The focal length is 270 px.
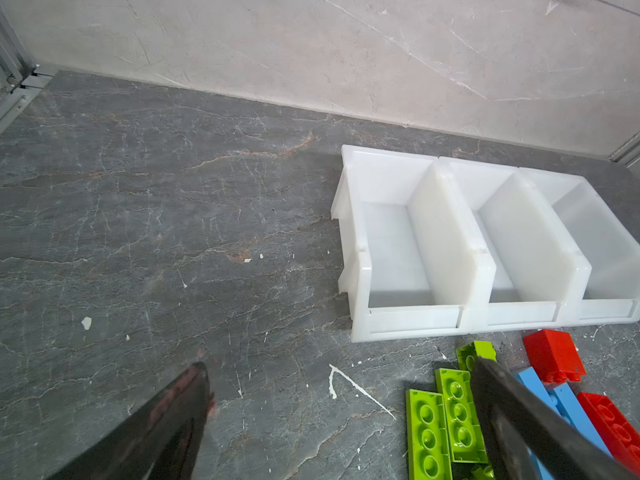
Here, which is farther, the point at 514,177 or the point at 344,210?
the point at 514,177

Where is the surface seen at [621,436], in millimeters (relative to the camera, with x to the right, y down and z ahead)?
(266, 162, 221)

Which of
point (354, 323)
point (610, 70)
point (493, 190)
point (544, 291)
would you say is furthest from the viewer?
point (610, 70)

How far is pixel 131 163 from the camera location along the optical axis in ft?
1.08

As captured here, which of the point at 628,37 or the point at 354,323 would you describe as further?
the point at 628,37

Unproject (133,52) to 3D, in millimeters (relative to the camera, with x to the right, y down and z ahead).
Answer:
(-272, -258, 411)

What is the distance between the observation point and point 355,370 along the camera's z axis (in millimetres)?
249

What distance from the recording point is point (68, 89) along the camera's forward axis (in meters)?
0.37

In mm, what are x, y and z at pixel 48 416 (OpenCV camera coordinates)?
(-182, 111, 207)

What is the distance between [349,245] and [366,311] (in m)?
0.06

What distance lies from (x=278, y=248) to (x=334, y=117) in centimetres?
26.0

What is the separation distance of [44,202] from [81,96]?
169 millimetres

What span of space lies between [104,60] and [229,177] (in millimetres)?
281

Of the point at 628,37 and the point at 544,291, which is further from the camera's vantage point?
the point at 628,37

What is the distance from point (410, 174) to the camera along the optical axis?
1.035ft

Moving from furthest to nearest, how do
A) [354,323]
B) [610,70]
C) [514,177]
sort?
1. [610,70]
2. [514,177]
3. [354,323]

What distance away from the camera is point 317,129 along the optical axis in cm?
42.5

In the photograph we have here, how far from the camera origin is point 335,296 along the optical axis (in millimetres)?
283

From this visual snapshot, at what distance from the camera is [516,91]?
1.538 feet

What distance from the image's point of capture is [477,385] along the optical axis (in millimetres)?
82

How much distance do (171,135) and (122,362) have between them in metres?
0.26

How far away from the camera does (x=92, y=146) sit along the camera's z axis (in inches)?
13.09

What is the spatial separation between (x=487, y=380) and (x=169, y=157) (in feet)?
1.24
